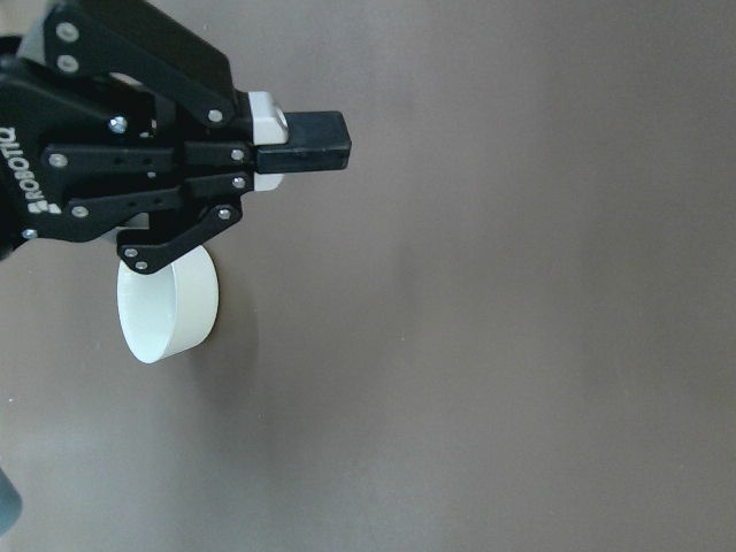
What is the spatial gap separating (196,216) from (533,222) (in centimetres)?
15.4

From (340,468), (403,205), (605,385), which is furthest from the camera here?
(340,468)

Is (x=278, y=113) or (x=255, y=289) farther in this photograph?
(x=255, y=289)

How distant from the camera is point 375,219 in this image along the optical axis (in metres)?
0.329

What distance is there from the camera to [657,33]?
0.711 ft

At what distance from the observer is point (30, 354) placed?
880 millimetres

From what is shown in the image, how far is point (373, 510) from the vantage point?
1.097 ft

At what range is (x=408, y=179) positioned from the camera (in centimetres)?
31.0

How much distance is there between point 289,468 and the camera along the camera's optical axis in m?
0.393

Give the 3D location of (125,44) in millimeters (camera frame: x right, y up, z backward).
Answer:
(-69, 66, -151)

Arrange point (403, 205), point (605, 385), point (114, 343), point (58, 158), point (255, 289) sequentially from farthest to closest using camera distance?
point (114, 343) → point (255, 289) → point (403, 205) → point (605, 385) → point (58, 158)

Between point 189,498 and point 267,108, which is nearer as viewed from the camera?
point 267,108

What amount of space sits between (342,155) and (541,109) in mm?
112

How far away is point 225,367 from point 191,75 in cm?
32.9

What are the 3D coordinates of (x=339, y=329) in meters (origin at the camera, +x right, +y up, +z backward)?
(-0.020, -0.037, -0.353)

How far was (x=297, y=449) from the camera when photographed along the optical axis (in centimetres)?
38.6

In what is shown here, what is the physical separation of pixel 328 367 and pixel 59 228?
20.3cm

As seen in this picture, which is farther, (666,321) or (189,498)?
(189,498)

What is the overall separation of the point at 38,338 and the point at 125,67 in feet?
2.743

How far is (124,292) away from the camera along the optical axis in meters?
0.495

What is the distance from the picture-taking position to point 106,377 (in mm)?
645

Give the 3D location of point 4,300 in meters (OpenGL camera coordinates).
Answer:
(-0.690, -0.050, -1.001)

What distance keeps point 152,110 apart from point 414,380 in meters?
0.202
